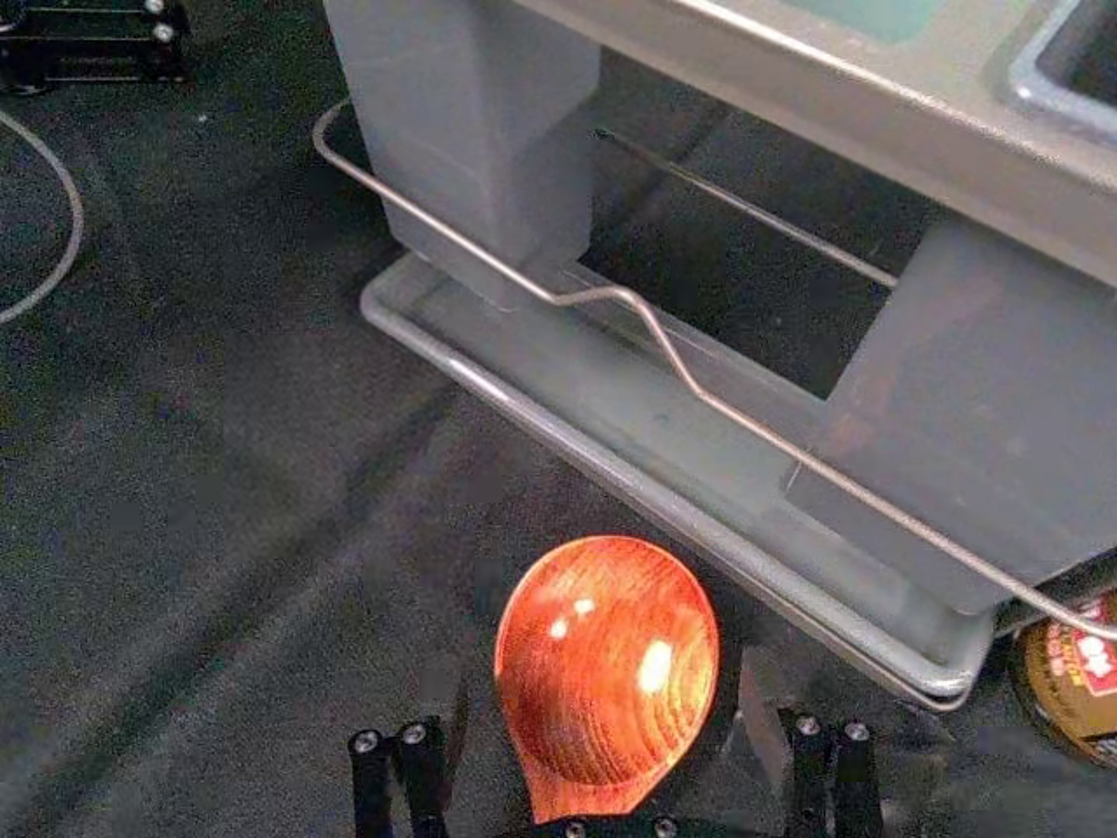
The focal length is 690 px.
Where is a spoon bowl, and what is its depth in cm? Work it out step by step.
Pixel: (606, 655)
Edges: (496, 693), (720, 657)
Apparent span = √((720 − 496)² + (693 − 657)²) = 227 px
Real span ≈ 6.1 cm
Depth = focal length × real span / apparent span = 690 × 6.1 / 227 = 18.5 cm
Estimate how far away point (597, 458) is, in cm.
22.0
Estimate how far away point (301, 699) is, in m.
0.207
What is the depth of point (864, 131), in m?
0.092
